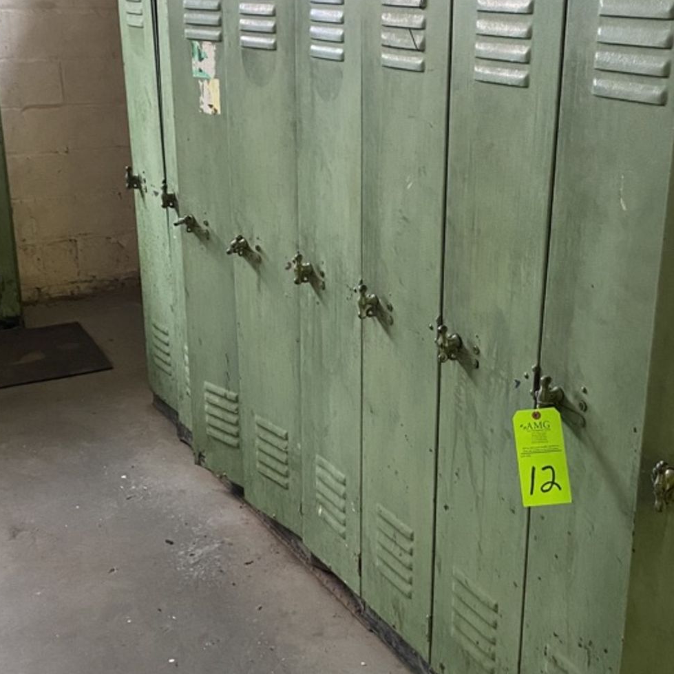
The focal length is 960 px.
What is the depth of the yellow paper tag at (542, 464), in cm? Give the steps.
Edges: (535, 409), (547, 507)
True size ≈ 18.5 cm
Size in the image = √((547 − 535)² + (507 − 409)²) = 99 px
Depth = focal length × true size ÷ size in the image = 960 × 18.5 ÷ 99 = 179.4 cm
